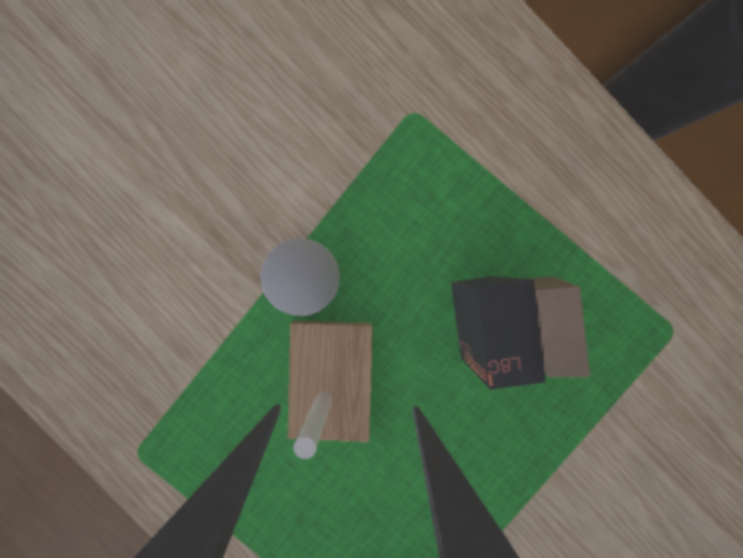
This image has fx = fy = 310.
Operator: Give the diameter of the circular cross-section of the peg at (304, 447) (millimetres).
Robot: 13
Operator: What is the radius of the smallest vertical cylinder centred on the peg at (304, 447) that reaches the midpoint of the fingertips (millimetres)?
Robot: 45
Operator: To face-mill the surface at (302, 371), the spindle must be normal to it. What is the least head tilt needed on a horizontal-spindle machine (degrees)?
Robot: 90
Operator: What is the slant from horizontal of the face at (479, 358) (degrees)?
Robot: 89
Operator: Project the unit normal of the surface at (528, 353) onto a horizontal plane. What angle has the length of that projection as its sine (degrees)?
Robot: 0
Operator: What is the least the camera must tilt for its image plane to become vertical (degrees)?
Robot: 88
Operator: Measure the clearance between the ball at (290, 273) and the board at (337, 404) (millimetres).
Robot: 13
